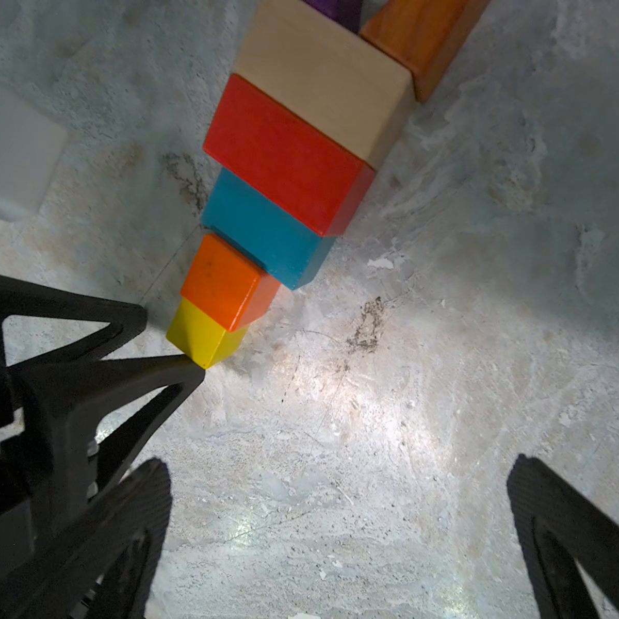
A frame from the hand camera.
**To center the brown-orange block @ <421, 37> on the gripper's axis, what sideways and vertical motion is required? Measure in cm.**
It's 2.7 cm to the right and 11.1 cm up.

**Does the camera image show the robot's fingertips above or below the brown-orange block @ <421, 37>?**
The robot's fingertips appear below the brown-orange block @ <421, 37> in the camera image.

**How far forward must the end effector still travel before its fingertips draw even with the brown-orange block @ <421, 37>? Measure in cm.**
7.9 cm along the approach axis.

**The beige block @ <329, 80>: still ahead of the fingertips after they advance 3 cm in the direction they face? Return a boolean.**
true

